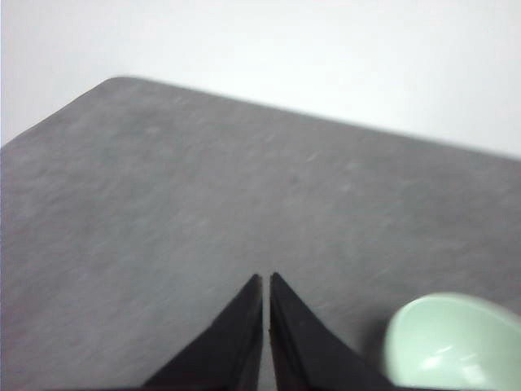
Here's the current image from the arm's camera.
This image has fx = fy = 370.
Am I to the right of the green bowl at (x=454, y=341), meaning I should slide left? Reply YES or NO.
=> NO
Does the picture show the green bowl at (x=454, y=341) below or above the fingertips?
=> below
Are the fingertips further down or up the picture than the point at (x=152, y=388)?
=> up
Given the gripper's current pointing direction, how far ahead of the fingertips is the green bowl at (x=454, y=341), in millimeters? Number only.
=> 128
